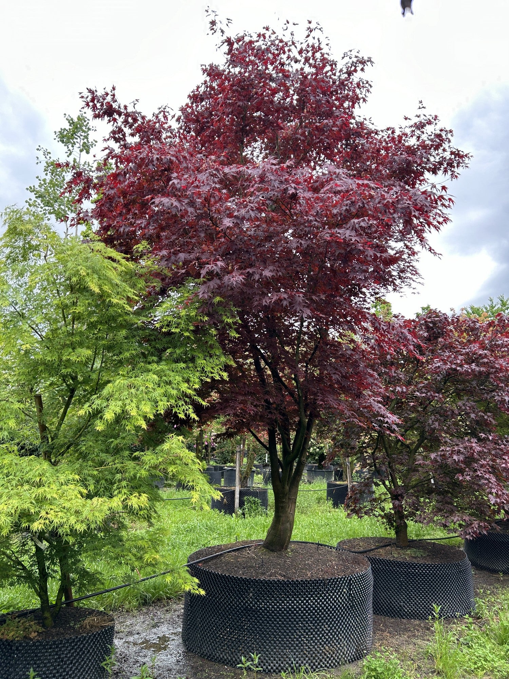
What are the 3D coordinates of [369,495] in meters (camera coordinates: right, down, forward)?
(1.30, 1.77, 5.62)

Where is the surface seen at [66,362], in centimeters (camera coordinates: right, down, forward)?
(-116, 14, 304)

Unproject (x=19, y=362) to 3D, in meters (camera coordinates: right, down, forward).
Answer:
(-1.44, 0.14, 3.03)

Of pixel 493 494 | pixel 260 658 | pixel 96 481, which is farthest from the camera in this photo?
pixel 493 494

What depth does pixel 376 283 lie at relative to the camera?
12.3 ft

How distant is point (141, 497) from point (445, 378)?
12.2 ft

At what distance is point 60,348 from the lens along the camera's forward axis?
118 inches

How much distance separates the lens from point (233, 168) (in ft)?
10.9

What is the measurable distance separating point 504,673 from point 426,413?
7.86 ft

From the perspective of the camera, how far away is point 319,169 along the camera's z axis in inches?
174

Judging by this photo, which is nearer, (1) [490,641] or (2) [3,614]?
(2) [3,614]

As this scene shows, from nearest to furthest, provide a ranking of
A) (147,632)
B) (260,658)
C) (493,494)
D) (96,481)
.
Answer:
(96,481) < (260,658) < (147,632) < (493,494)

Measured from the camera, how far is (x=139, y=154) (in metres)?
3.57

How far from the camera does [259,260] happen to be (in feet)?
10.7

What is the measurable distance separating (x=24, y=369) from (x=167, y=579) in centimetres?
152

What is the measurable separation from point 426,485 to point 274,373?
2.26 meters

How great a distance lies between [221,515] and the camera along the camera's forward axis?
848cm

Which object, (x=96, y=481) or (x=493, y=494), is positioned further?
(x=493, y=494)

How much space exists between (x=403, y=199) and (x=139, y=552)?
2.74m

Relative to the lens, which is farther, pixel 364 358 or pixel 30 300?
pixel 364 358

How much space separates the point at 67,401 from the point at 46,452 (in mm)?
351

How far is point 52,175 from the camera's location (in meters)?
15.0

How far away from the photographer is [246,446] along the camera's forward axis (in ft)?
39.2
